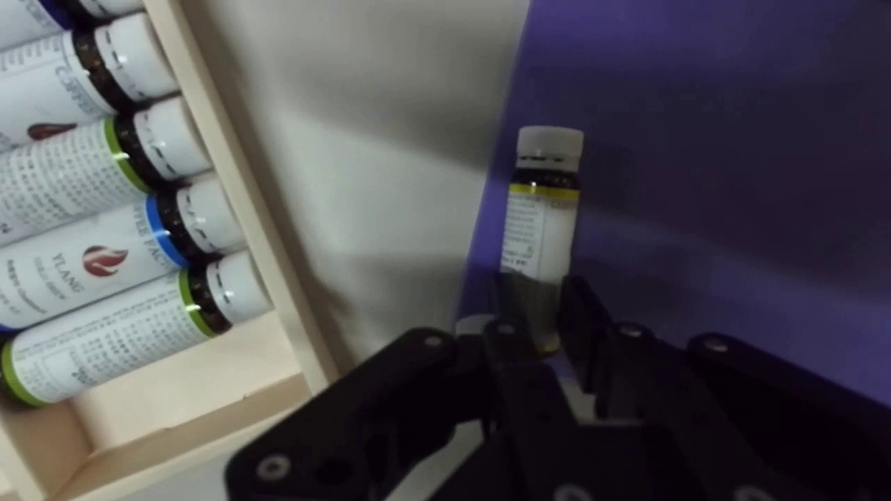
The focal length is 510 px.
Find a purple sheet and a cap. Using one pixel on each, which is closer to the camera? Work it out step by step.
Purple sheet: pixel (725, 94), depth ≈ 19.9 cm
Cap: pixel (237, 287), depth ≈ 15.4 cm
Compare the depths: 15.4 < 19.9
Answer: cap
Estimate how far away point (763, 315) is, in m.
0.22
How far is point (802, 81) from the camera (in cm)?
20.4
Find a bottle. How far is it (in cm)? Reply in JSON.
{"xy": [79, 75], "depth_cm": 13.7}
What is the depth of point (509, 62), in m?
0.18
